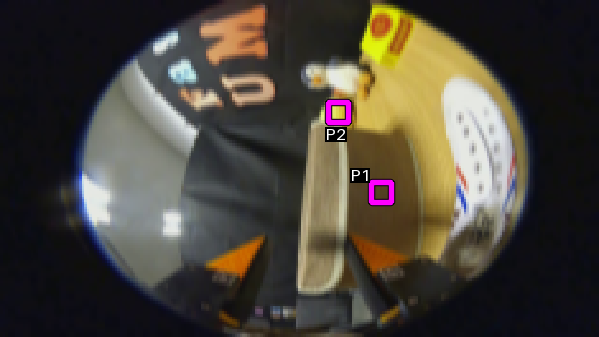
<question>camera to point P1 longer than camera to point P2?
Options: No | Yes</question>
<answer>No</answer>
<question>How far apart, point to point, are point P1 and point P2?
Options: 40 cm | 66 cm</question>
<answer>40 cm</answer>
